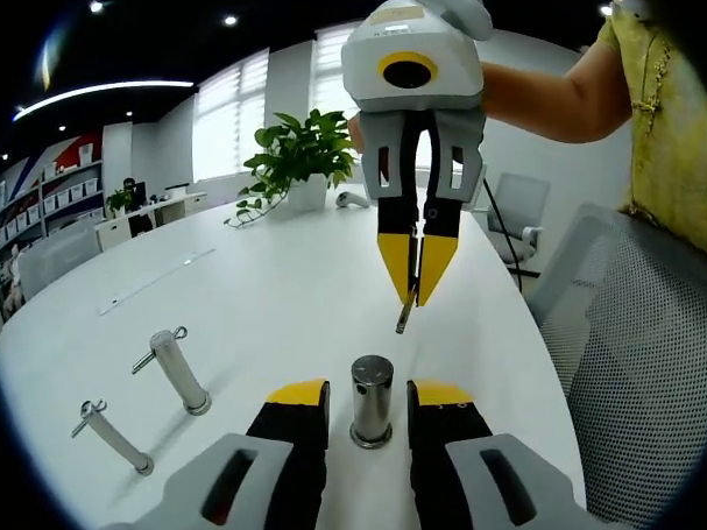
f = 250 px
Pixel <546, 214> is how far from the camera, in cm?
~176.1 cm
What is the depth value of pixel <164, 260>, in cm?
~42.6 cm
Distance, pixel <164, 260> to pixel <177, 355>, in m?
~0.439 m
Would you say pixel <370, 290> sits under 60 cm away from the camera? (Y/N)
Y
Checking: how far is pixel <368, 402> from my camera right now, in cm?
~10.2 cm
